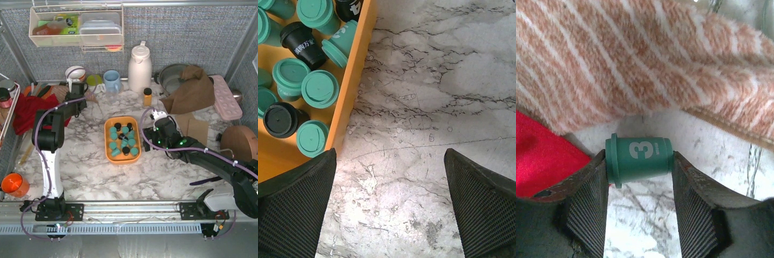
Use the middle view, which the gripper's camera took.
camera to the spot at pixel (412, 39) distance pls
9.1 in

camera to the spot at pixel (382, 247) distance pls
9.6 in

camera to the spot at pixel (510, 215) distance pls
2.5 in

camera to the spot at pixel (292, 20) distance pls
9.7 in

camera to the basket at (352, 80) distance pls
7.6 in

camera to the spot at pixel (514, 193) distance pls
2.8 in

